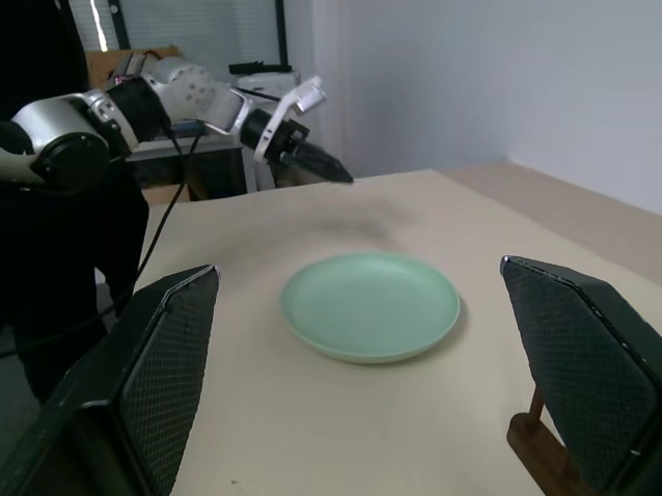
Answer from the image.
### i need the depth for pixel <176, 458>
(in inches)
2.8 inches

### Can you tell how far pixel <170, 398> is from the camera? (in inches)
2.7 inches

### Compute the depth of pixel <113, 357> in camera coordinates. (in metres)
0.061 metres

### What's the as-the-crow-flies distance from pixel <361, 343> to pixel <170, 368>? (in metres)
0.328 metres

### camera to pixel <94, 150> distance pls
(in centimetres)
36.5 centimetres

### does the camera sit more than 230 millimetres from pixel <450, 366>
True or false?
true

